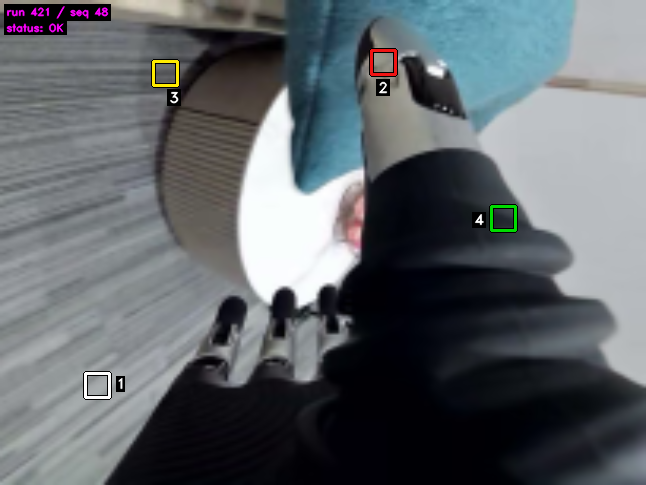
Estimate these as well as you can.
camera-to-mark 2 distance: 7.8 centimetres.
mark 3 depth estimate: 59.9 centimetres.
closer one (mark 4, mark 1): Mark 4.
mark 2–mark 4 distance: 5.0 centimetres.
